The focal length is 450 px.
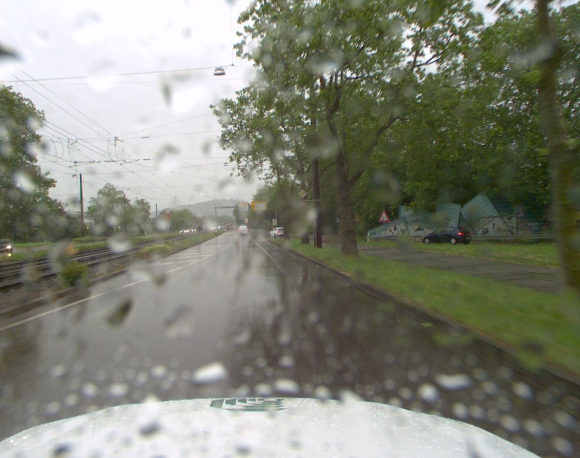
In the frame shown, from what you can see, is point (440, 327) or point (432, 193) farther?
point (432, 193)

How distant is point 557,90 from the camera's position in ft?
23.1

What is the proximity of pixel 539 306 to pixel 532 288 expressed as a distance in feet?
12.8

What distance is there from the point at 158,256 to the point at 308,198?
10480 millimetres

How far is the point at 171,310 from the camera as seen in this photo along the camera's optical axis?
320 inches

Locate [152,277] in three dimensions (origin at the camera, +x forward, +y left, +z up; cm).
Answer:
(1372, 435, -149)

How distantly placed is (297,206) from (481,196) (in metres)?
20.9

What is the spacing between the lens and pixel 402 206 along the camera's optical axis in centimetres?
4955

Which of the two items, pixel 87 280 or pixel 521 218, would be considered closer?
pixel 87 280

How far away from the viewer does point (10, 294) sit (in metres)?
10.3

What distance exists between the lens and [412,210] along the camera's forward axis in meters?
48.4

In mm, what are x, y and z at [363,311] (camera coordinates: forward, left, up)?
(8238, -1236, -1436)

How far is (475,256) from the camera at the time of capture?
67.4 feet

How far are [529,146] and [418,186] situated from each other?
1308 centimetres

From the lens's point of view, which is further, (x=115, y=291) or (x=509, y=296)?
(x=115, y=291)

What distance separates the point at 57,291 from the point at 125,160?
62.2 feet

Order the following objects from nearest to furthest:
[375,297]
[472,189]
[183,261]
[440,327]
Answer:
1. [440,327]
2. [375,297]
3. [183,261]
4. [472,189]

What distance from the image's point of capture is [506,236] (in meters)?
38.3

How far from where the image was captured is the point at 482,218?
4168 centimetres

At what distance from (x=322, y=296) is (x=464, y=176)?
3082cm

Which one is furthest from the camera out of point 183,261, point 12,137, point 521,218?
point 12,137

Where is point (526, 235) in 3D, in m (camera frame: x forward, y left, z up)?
(37.10, -17.80, -0.49)

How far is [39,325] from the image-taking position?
6.75m
